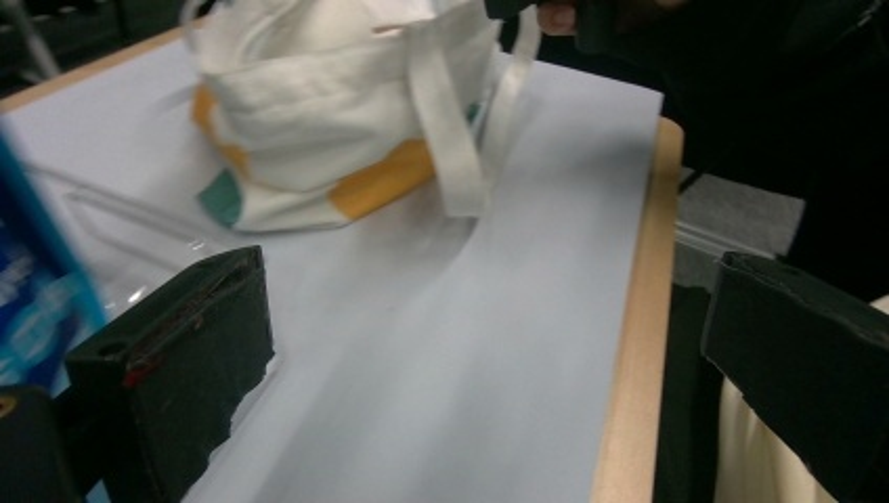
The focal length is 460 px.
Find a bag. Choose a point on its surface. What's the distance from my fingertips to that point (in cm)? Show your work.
Where the fingertips would meet: at (483, 282), depth ≈ 11.4 cm
Bag: at (347, 99), depth ≈ 25.0 cm
Ahead = object depth - fingertip depth = 25.0 - 11.4 = 13.6 cm
Right of the fingertips ≈ -6.3 cm
Down from the fingertips ≈ -9.2 cm
Straight-line distance = √(ahead² + right² + down²) = √(13.6² + (-6.3)² + (-9.2)²) = 17.6 cm
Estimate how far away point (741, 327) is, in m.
0.080
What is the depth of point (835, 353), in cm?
6.5
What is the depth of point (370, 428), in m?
0.224
